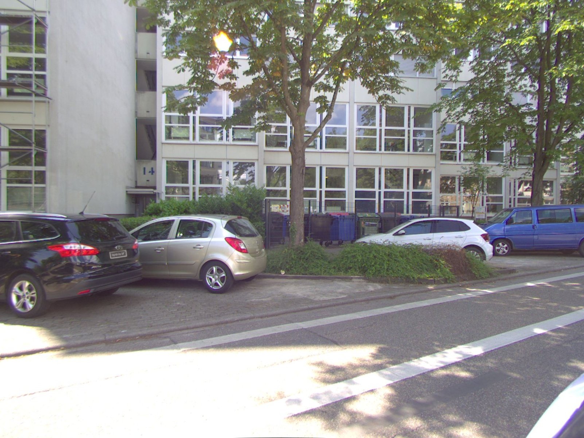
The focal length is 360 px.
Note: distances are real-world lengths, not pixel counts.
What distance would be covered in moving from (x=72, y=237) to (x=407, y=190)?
2015 cm

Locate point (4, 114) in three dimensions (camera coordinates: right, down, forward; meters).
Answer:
(-9.63, -3.36, 11.83)

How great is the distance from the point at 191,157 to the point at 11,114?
8.51 metres

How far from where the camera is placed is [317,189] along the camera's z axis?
21.8m

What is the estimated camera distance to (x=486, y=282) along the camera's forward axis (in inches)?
327

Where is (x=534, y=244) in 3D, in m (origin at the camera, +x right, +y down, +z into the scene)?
(9.11, 0.90, 13.93)

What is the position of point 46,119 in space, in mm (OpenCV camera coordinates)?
(-8287, -3240, 11943)

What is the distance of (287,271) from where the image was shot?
8.99m

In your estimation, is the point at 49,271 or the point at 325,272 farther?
the point at 325,272

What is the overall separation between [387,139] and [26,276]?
25.0 metres

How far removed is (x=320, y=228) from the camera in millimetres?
15152

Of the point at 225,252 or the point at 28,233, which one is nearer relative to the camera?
the point at 28,233

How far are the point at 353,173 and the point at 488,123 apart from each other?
7.39 metres

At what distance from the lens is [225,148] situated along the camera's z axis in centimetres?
1948

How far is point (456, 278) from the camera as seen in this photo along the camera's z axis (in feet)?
26.9

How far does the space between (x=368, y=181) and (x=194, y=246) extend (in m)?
21.4

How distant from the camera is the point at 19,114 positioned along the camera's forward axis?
39.0ft

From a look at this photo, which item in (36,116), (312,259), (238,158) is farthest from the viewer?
(238,158)

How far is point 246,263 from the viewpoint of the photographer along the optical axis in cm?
688

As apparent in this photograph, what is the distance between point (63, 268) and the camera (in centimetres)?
508

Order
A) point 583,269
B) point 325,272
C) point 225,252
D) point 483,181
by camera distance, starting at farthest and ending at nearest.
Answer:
point 483,181 → point 583,269 → point 325,272 → point 225,252

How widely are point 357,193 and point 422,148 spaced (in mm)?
5171

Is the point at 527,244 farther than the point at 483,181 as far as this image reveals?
No
